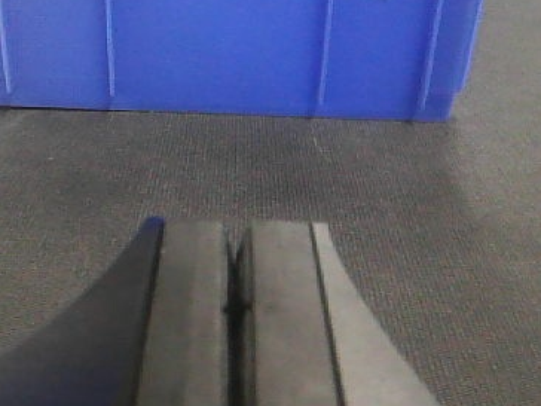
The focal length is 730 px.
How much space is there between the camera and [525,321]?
32.8cm

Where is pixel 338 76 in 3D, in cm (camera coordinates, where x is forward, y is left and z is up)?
(46.5, -4.3, 8.0)

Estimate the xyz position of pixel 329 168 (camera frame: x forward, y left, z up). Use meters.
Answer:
(0.428, -0.034, 0.020)

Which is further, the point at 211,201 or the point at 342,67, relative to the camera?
the point at 342,67

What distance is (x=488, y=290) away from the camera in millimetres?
343

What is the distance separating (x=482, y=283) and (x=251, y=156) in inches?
5.86

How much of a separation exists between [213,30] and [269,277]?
354 mm

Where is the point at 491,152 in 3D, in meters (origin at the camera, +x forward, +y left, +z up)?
(0.460, -0.134, 0.032)

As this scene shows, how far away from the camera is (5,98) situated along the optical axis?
1.507 ft

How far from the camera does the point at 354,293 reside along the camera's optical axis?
10.8 cm

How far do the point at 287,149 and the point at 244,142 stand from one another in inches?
1.05

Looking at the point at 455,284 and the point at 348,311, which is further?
the point at 455,284

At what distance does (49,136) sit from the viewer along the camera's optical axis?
17.13 inches

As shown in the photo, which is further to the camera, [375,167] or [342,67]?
[342,67]

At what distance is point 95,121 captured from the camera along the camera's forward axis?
1.491 ft

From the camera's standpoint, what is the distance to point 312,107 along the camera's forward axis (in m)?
0.477

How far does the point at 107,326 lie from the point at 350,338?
0.100ft

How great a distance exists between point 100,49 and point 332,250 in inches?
14.08

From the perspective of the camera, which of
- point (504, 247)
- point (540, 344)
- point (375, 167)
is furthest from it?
point (375, 167)

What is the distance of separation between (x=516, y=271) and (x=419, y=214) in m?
0.056

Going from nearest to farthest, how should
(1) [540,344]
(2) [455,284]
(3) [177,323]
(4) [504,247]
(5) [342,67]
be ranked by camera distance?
(3) [177,323] → (1) [540,344] → (2) [455,284] → (4) [504,247] → (5) [342,67]

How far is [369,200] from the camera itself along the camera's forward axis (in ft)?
1.319

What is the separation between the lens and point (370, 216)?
38.7 cm
